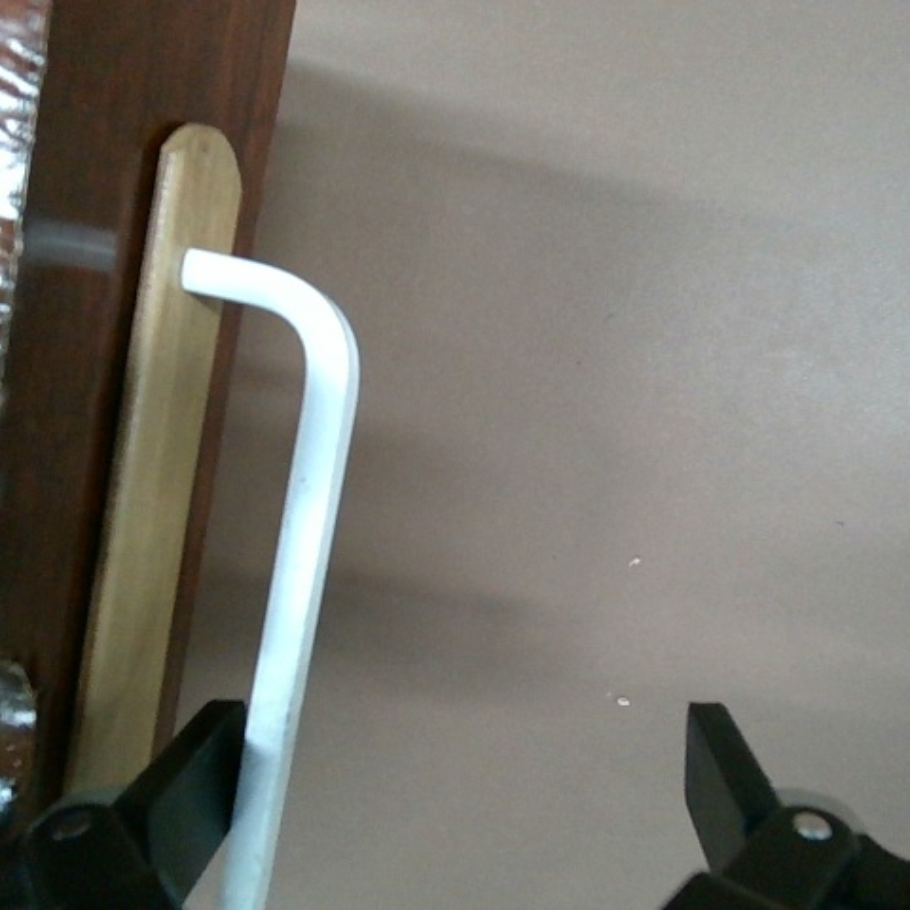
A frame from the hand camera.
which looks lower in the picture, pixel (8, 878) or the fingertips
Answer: In the picture, pixel (8, 878) appears lower than the fingertips.
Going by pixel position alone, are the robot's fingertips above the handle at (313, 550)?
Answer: No.
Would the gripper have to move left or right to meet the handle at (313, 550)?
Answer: Pretty sure it's left.
